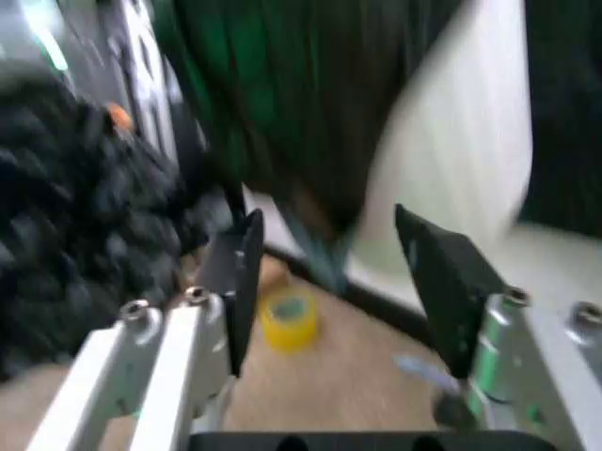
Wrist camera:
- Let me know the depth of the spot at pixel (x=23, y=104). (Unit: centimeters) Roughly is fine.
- 57 cm
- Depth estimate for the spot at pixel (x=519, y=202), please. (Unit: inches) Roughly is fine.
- 15 in
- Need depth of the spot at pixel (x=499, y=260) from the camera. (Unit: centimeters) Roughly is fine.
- 42 cm
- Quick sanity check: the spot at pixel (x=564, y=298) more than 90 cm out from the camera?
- no
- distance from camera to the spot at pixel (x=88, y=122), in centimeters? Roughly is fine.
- 70 cm
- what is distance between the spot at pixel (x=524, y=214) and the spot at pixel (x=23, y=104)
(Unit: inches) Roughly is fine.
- 33 in
